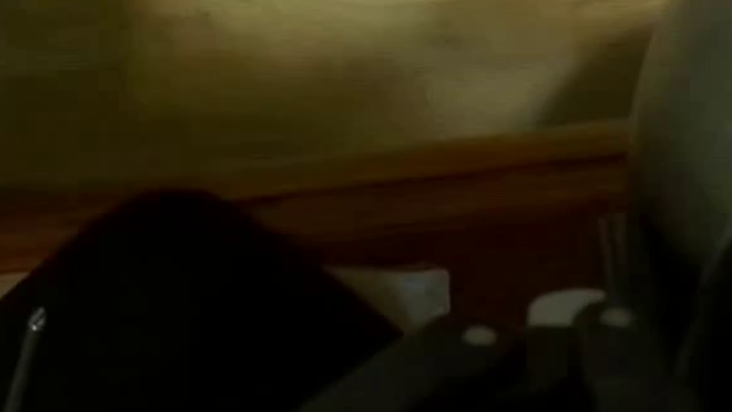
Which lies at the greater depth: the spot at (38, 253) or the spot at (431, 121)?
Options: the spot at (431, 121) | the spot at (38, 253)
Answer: the spot at (431, 121)
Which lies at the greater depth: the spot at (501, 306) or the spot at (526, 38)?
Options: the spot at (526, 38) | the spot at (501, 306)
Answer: the spot at (526, 38)
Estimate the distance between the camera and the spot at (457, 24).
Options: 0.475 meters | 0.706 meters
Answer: 0.475 meters
